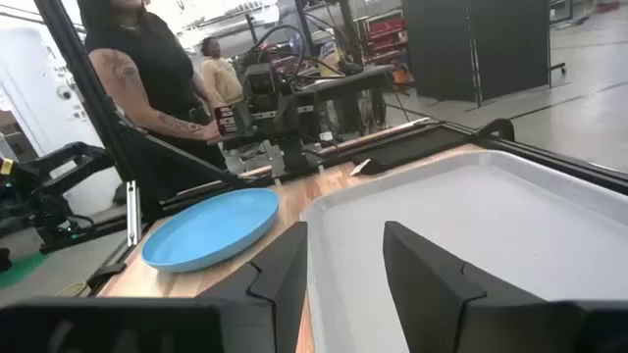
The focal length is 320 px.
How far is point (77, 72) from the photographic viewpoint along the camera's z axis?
2.156 feet

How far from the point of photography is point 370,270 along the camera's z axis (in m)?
0.378

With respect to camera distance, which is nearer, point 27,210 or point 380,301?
point 380,301

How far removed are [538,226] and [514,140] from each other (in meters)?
0.332

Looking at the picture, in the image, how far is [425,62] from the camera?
13.855 ft

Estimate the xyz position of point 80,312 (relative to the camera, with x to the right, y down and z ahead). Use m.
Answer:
(-0.026, 0.015, 0.035)

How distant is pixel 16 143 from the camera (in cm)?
313.5

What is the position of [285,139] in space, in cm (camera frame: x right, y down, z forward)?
(-7.1, -9.1, 74.7)

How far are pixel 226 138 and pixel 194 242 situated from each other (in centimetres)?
19.9

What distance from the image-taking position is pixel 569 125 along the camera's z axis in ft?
8.886

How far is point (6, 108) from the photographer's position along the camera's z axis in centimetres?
307.9

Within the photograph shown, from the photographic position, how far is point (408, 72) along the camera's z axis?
4562mm

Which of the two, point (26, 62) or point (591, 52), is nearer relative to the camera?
point (26, 62)

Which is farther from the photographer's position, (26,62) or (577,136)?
(26,62)

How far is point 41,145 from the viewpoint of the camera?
322.5 centimetres

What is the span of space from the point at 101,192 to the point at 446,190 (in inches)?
157.59

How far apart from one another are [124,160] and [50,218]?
236mm
